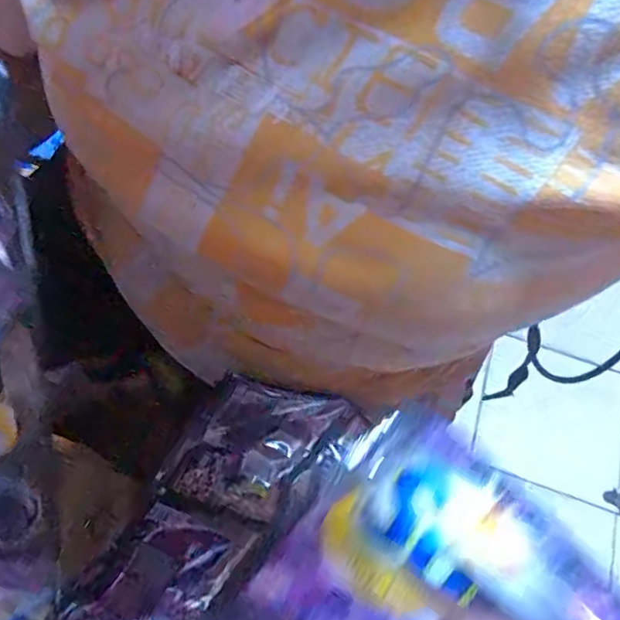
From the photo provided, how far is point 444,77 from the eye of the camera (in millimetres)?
177

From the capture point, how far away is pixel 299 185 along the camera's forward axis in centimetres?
20.2

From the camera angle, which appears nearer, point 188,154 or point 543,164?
point 543,164

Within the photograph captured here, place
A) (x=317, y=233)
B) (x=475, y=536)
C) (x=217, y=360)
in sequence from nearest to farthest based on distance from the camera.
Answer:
(x=475, y=536) → (x=317, y=233) → (x=217, y=360)

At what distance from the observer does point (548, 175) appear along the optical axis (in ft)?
0.574

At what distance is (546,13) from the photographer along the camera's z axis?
6.31 inches

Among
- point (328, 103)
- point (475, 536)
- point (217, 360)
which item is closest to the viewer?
point (475, 536)

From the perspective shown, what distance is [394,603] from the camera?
181 millimetres

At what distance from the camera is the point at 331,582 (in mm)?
185

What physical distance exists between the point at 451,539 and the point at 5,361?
0.151 metres

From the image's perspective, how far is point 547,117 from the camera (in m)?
0.170

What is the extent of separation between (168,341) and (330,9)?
0.285m

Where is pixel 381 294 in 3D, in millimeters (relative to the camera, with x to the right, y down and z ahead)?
(25, -7, 215)

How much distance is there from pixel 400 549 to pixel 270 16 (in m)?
0.170

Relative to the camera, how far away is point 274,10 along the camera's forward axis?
18.2 centimetres

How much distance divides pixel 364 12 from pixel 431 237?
0.250 ft

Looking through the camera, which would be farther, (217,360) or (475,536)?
(217,360)

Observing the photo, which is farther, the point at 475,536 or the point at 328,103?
the point at 328,103

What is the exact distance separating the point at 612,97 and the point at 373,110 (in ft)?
0.217

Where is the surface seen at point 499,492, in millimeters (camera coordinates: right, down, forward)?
(52, 50, 172)

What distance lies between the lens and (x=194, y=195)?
21.5cm

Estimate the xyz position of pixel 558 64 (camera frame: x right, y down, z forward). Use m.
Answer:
(0.068, -0.069, 0.164)

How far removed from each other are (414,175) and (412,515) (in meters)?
0.103
